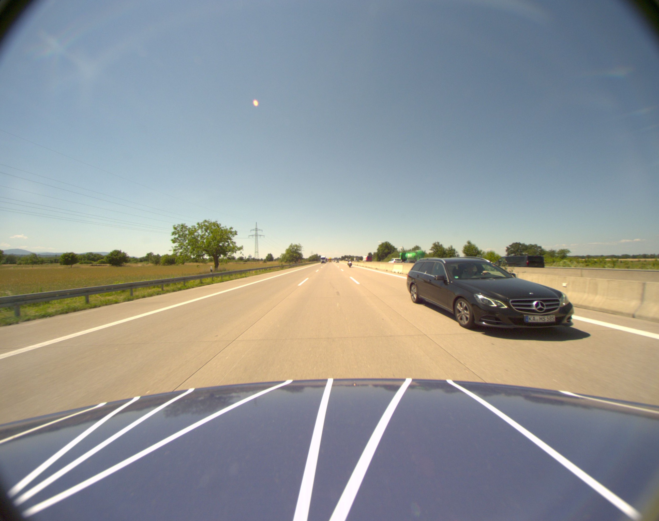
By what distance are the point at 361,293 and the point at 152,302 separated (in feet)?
31.2

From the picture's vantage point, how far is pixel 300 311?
7590 mm

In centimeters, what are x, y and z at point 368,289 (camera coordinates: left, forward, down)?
(-197, 1219, 141)

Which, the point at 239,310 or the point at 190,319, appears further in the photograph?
the point at 239,310

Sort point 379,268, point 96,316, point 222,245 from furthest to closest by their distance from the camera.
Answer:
1. point 222,245
2. point 379,268
3. point 96,316

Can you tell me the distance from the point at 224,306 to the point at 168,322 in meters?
2.25

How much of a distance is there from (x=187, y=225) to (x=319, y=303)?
36.5 m

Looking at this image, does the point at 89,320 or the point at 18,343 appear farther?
the point at 89,320

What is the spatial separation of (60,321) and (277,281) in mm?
12312

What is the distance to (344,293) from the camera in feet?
36.7

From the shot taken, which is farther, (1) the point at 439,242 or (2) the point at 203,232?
(1) the point at 439,242

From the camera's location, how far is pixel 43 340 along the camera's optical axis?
17.9 feet

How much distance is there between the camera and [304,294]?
37.6 feet

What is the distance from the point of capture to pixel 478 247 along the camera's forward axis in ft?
162

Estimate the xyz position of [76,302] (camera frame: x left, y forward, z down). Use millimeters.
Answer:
(10970, 10003, 1703)

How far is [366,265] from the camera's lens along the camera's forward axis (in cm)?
4521

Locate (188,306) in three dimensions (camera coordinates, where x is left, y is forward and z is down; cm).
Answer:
(556, 903, 170)

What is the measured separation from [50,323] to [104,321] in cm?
161

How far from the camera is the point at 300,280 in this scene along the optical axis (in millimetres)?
19119

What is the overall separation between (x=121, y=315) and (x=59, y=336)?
2.18 metres

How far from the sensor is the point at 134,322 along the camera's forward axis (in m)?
6.81

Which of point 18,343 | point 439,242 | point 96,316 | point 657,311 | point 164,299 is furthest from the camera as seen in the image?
point 439,242

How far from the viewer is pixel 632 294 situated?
540cm
